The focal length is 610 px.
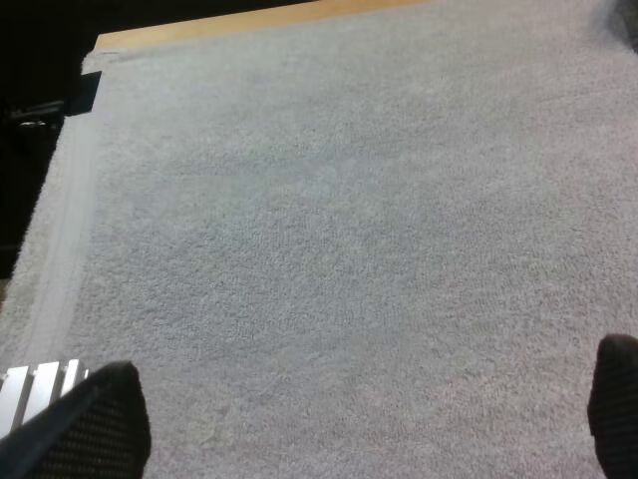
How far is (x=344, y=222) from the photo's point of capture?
41.1 centimetres

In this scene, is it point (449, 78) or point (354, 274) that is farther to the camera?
point (449, 78)

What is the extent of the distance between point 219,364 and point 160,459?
5.8 cm

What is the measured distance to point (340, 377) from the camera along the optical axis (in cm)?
33.0

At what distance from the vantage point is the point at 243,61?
56.6 cm

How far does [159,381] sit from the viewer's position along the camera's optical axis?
0.341 meters

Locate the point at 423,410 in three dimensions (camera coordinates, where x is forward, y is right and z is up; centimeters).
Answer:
(31.3, 4.7, -8.2)

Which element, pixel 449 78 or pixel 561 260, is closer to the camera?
pixel 561 260

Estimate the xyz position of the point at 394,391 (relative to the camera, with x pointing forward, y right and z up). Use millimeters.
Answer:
(322, 33, -75)

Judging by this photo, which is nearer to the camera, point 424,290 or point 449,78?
point 424,290

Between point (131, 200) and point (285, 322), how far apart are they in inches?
6.88

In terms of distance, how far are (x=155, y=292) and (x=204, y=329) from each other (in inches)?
1.93

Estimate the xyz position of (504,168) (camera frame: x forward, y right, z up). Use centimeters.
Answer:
(42.9, 12.2, 5.8)

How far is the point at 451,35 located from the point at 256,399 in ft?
1.263

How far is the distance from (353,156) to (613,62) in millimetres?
232

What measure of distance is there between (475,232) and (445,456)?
152 mm

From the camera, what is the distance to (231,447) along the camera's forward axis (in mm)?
309

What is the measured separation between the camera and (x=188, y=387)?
33.6 cm

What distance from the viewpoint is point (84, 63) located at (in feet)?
2.079

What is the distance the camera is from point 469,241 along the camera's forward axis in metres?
0.387

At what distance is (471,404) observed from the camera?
312 mm
